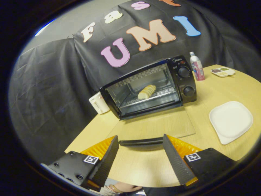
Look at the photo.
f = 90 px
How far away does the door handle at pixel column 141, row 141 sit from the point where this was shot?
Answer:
7.5 in
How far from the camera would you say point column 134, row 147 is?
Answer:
7.9 in
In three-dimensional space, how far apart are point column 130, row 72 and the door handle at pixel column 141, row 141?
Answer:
9.4 in
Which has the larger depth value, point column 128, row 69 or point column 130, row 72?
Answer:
point column 128, row 69
